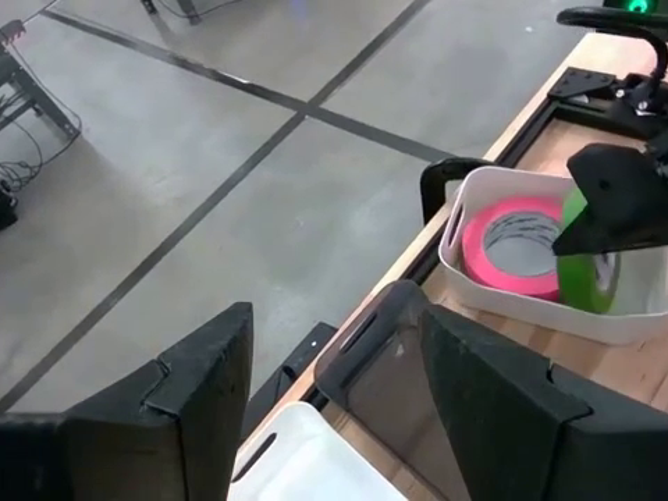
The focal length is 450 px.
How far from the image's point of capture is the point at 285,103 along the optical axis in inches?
90.66

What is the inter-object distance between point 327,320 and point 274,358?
21.5cm

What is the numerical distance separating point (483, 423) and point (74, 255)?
7.689 ft

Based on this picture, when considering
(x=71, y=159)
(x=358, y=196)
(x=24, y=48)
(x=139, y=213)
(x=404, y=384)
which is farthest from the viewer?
(x=24, y=48)

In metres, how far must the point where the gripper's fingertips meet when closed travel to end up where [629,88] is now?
0.336

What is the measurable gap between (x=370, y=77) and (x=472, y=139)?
2.282 feet

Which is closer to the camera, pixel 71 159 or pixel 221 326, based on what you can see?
pixel 221 326

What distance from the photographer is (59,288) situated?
1.946 metres

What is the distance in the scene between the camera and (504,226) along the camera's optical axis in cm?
50.1

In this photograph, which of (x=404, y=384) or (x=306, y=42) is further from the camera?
(x=306, y=42)

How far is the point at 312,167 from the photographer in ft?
6.450

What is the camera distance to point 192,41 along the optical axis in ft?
9.826

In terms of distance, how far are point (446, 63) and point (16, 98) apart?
2406 mm

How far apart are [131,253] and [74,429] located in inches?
83.53

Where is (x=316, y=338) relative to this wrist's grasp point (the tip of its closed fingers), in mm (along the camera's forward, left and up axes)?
(816, 38, -162)

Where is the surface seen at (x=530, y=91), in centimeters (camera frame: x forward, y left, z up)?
(189.9, -79.8, 64.9)

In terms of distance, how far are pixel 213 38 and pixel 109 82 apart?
2.551ft

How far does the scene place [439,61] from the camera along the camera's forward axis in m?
2.175

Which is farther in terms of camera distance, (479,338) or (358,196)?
(358,196)

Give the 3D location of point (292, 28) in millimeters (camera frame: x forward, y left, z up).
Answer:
(2747, 254, 1358)

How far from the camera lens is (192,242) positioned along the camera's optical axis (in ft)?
6.237

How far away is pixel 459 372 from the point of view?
0.087 metres

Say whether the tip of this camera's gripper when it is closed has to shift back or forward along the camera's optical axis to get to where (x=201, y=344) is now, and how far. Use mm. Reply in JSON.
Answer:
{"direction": "back", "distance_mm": 30}

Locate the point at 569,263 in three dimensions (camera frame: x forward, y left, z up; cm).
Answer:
(40.8, -20.5, -1.2)

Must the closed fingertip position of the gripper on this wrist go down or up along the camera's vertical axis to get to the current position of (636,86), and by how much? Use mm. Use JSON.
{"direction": "up", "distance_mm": 135}

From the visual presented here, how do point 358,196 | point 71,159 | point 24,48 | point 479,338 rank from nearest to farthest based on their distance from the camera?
point 479,338 < point 358,196 < point 71,159 < point 24,48

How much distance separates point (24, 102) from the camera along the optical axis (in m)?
2.528
